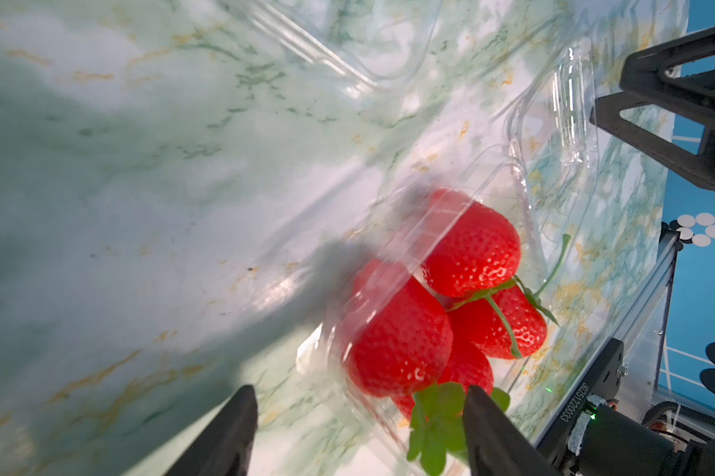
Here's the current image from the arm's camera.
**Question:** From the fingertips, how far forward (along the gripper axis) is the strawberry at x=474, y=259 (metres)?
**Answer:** To be level with the strawberry at x=474, y=259, the gripper must still advance 0.044 metres.

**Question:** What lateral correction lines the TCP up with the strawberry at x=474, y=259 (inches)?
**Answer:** The off-center distance of the strawberry at x=474, y=259 from the gripper centerline is 1.9 inches to the right.

